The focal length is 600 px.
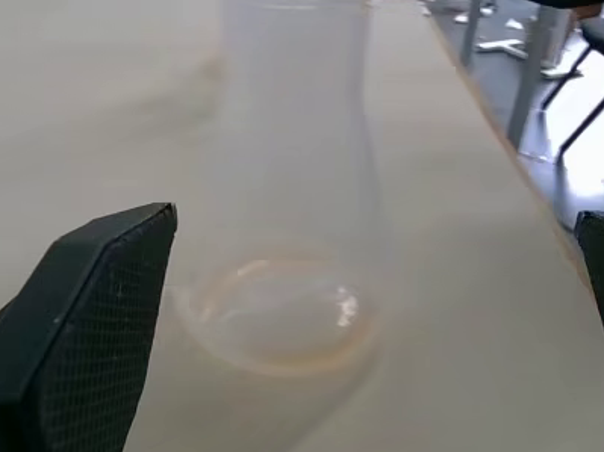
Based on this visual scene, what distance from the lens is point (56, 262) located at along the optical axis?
73 millimetres

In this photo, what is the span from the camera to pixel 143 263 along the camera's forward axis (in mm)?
87

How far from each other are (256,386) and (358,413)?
0.033m

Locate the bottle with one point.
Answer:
(289, 156)

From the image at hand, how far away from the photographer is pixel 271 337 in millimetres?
210

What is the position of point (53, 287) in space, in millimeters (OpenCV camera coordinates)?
(-28, 7, 69)

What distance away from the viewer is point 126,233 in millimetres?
82

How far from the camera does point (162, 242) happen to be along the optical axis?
0.097 metres

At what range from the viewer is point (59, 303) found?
66 millimetres

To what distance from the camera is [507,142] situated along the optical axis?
389mm

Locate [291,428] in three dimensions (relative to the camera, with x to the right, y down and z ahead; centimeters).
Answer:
(-0.4, 6.0, 18.3)

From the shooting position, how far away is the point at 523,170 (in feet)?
1.172
